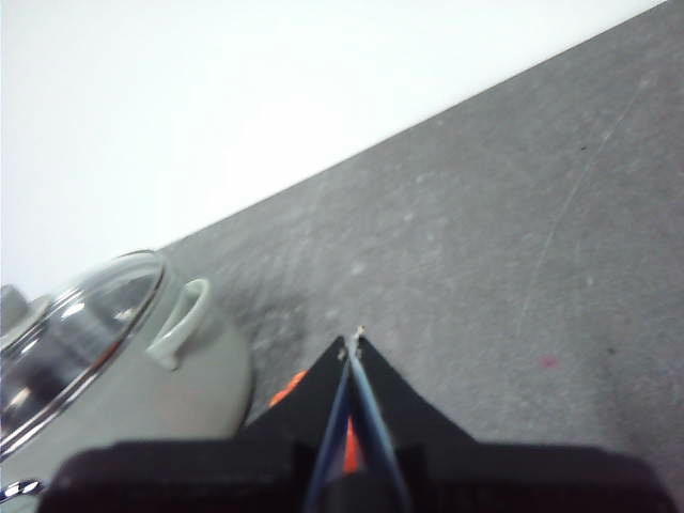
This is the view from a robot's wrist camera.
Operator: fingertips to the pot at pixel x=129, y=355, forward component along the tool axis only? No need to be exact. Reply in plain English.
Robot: In the gripper's forward direction, the gap from the tips to the pot measures 16 centimetres.
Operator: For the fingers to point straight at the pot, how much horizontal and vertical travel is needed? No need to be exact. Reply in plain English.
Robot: For a straight-on approach to the pot, shift the end effector 15 centimetres to the left and 11 centimetres down.
